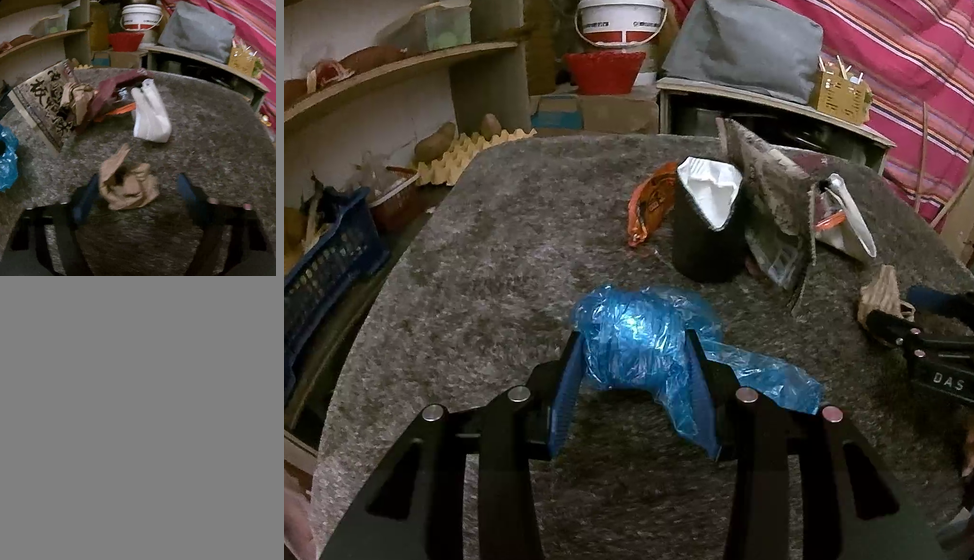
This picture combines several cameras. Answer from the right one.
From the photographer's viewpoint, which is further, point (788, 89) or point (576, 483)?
point (788, 89)

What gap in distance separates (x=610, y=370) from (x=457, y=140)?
33.63 inches

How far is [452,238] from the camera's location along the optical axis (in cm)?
24.7

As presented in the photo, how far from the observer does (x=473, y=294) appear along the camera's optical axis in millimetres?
199

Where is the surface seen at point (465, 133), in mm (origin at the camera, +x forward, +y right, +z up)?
(699, -489, 427)

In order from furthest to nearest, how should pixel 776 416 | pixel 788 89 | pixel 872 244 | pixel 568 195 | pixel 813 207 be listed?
pixel 788 89 > pixel 568 195 > pixel 872 244 > pixel 813 207 > pixel 776 416

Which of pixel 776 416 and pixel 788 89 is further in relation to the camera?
pixel 788 89

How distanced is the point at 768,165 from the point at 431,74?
0.893 m

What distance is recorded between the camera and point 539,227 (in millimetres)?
259

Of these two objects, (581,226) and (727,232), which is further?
(581,226)

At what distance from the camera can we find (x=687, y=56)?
29.69 inches

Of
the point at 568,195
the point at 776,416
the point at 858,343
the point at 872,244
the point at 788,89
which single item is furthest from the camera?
the point at 788,89

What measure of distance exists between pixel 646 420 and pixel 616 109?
70.5 cm

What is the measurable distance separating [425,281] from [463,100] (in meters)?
0.756

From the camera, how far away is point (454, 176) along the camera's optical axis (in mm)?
530

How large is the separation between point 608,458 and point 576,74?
2.784 feet

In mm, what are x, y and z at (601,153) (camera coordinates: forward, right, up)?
(371, -37, 169)

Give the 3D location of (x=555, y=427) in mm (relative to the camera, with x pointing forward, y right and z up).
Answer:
(68, -19, -38)

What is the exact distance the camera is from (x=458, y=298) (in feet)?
0.642

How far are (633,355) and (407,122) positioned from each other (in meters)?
0.831

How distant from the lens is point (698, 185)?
181 mm

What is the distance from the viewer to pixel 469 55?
1.498 ft

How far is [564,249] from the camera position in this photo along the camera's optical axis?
239mm
